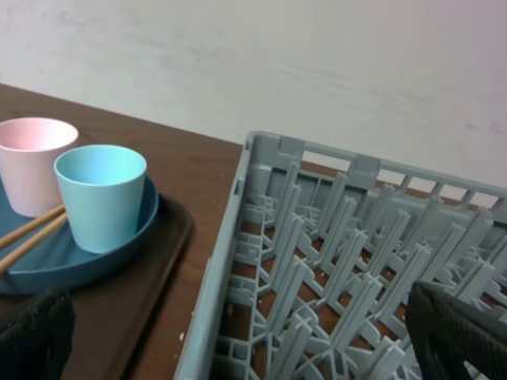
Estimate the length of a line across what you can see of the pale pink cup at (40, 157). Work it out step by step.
Physical span: about 9.2 cm
Opposite edges: (27, 118), (56, 205)
Span in the image = sqrt((56 - 27)^2 + (205 - 118)^2) = 92 px
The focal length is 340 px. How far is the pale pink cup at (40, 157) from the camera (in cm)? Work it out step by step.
Depth = focal length * physical span / span in the image = 340 * 9.2 / 92 = 34.0 cm
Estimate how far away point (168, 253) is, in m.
0.343
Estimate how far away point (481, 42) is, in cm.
47.6
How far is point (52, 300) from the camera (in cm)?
8.5
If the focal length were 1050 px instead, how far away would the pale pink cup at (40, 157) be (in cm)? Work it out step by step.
Depth = focal length * physical span / span in the image = 1050 * 9.2 / 92 = 105.0 cm
